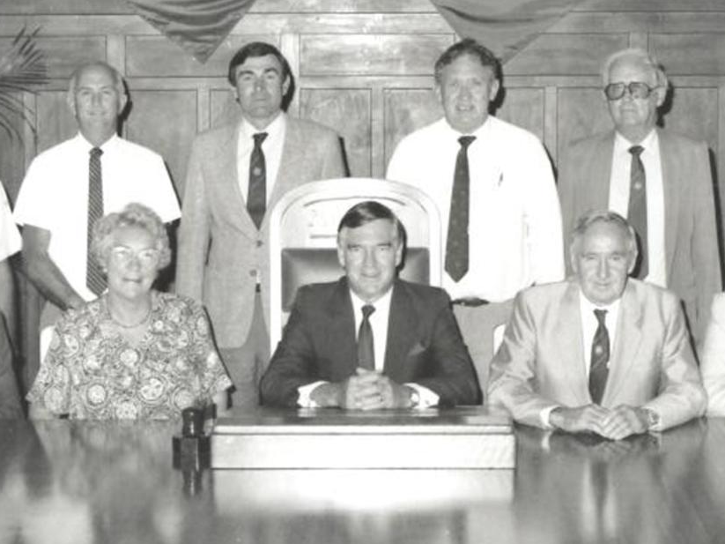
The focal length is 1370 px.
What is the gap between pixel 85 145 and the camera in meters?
5.13

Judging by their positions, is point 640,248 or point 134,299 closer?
point 134,299

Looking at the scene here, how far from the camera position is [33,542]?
2135mm

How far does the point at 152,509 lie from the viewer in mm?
2379

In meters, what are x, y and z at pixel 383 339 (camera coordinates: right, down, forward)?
(0.06, 0.19, 3.89)

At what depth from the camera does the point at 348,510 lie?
7.64ft

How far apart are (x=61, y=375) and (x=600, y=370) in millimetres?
1455

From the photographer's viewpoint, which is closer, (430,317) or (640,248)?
(430,317)

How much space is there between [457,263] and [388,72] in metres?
1.65

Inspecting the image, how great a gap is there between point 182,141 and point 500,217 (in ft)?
6.57

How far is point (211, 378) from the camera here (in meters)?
3.85

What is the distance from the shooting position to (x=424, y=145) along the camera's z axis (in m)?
4.89

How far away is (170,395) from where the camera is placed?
3.72 meters

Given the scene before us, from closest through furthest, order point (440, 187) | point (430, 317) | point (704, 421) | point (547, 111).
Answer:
point (704, 421)
point (430, 317)
point (440, 187)
point (547, 111)

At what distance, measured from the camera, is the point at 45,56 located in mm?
6190

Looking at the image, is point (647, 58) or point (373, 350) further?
point (647, 58)

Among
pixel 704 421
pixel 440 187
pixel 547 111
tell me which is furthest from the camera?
pixel 547 111

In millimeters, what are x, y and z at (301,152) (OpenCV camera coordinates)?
(-221, -432, 4984)

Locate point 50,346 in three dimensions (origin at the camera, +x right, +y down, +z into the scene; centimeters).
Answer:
(-85, 20, 375)

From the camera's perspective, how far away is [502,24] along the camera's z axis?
6123 millimetres

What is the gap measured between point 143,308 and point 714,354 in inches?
62.3

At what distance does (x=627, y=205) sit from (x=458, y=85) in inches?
29.4

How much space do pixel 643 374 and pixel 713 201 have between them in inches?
56.9
